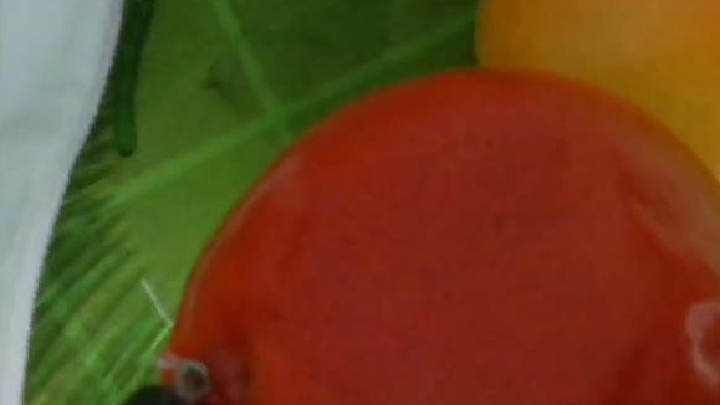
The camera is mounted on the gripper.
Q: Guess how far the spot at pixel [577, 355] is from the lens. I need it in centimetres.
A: Approximately 10.3 cm.
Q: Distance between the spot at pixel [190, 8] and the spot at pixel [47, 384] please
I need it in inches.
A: Approximately 2.7 in.
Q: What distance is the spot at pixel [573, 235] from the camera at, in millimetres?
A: Approximately 107 mm.
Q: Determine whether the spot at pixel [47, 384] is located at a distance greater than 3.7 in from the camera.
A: Yes.
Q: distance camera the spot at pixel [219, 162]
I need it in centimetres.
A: Approximately 19.8 cm.
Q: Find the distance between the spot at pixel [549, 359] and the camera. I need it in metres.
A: Approximately 0.103 m.
